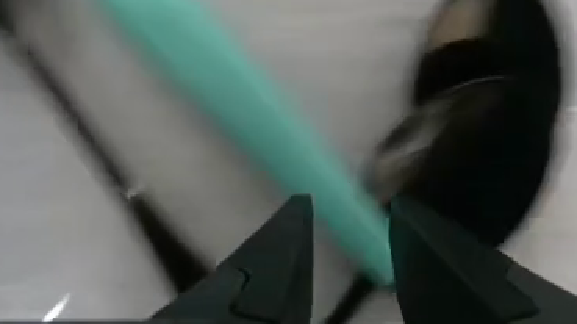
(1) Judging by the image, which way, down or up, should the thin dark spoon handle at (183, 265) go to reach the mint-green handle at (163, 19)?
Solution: up
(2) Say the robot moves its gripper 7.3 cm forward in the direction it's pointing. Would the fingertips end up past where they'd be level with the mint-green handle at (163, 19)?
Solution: yes
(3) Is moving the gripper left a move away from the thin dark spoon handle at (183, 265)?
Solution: no
